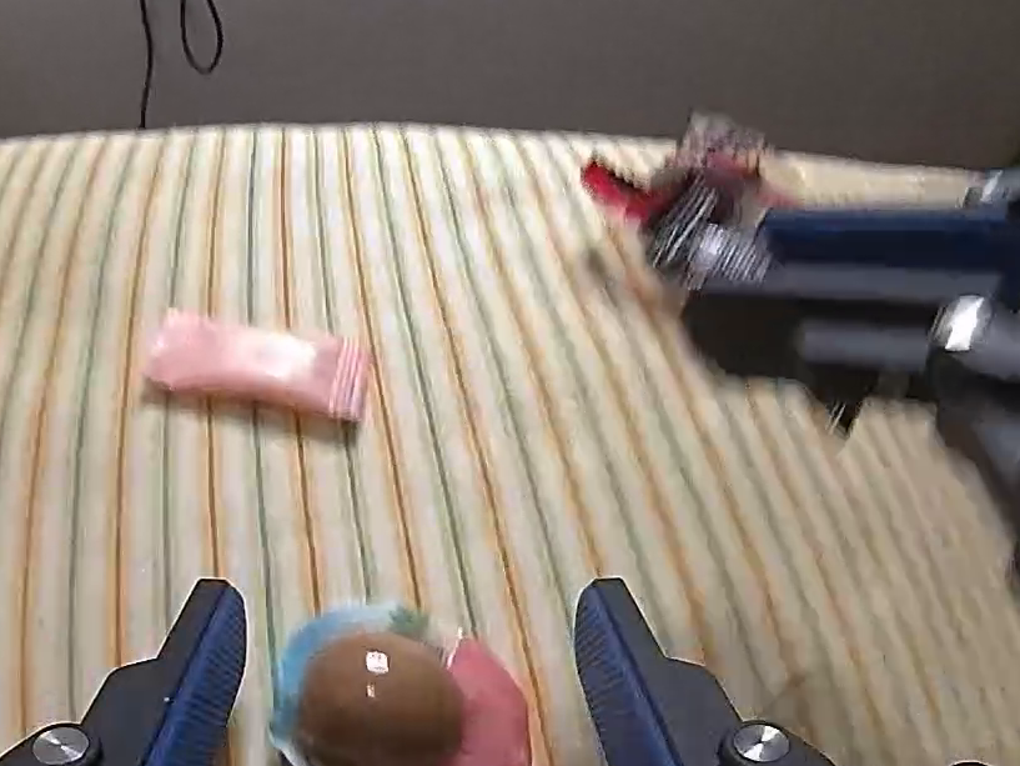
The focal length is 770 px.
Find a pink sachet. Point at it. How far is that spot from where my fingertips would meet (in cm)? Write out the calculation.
Where the fingertips would meet: at (410, 598), depth ≈ 13.1 cm
Pink sachet: at (200, 354), depth ≈ 16.6 cm
Forward = object depth − fingertip depth = 16.6 − 13.1 = 3.5 cm
Right of the fingertips ≈ -4.6 cm
Down from the fingertips ≈ -4.4 cm
Total distance = √(forward² + right² + down²) = √(3.5² + (-4.6)² + (-4.4)²) = 7.3 cm
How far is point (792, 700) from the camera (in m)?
0.136
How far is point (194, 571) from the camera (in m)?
0.139
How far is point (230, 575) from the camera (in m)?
0.139
